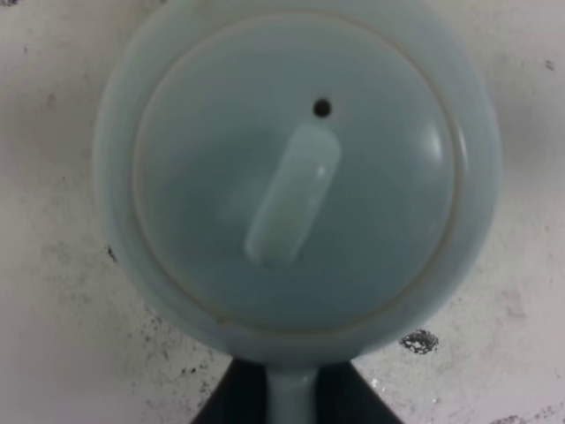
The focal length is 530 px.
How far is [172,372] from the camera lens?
0.543 ft

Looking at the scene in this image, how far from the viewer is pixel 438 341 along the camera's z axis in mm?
161

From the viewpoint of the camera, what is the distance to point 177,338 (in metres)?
0.16

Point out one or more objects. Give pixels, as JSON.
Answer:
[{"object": "blue porcelain teapot", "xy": [297, 177]}, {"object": "bar-shaped knob", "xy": [291, 198]}]

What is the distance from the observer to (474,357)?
0.16 meters

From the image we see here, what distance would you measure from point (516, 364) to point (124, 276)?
0.12m

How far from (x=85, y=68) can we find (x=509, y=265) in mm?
132

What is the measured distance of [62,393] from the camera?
16.8 cm

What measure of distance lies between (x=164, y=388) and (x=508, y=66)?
5.37 inches

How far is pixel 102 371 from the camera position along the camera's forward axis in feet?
0.55

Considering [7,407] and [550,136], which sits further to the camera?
[7,407]

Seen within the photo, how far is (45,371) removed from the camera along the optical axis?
167 millimetres

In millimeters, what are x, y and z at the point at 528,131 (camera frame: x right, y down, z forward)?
(66, -23, 148)

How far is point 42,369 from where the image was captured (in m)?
0.17

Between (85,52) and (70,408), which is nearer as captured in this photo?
(85,52)

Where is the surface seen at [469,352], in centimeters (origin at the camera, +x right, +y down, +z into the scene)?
(5.4, 4.1, 16.1)

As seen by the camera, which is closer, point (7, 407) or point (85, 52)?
point (85, 52)
